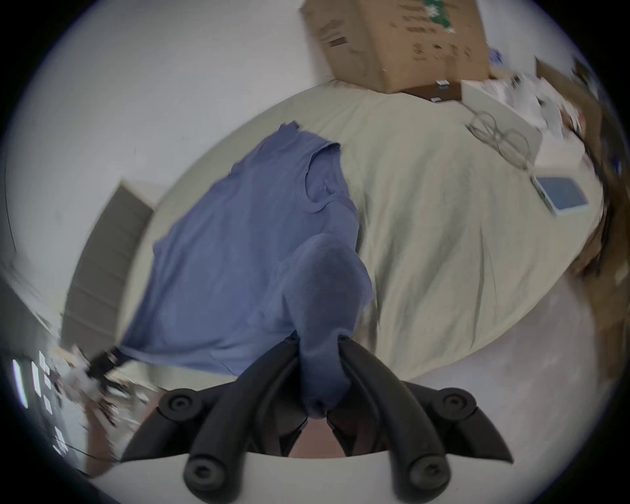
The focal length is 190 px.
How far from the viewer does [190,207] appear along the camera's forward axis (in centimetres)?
49.6

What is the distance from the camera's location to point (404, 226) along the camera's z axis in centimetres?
19.5

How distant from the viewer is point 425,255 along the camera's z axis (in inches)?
6.67

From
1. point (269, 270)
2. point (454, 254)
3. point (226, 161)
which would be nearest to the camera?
point (454, 254)

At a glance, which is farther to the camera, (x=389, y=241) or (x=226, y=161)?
(x=226, y=161)

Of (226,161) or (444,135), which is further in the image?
(226,161)

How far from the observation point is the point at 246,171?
0.416 meters

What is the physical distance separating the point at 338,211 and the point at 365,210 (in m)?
0.035

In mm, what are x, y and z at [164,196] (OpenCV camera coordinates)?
(-1040, -389, 972)

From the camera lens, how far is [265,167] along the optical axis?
38.3 cm

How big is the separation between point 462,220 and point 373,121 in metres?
0.300

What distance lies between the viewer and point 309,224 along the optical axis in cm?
24.7

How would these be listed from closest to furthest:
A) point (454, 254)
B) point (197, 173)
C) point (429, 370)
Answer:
point (429, 370)
point (454, 254)
point (197, 173)

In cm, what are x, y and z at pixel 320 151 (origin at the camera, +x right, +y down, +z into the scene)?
(1.0, -19.2, 32.1)

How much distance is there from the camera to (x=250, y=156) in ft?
1.454

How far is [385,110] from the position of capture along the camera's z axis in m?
0.340

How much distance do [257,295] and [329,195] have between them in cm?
16.8

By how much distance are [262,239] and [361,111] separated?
1.331 feet

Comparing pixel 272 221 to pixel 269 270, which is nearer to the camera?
pixel 269 270

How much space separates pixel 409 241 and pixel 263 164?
1.192ft

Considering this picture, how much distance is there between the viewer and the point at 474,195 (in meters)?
0.170

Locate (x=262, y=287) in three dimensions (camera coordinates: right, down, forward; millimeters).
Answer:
(-69, 46, 236)

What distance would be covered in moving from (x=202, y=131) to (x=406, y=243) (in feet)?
3.988
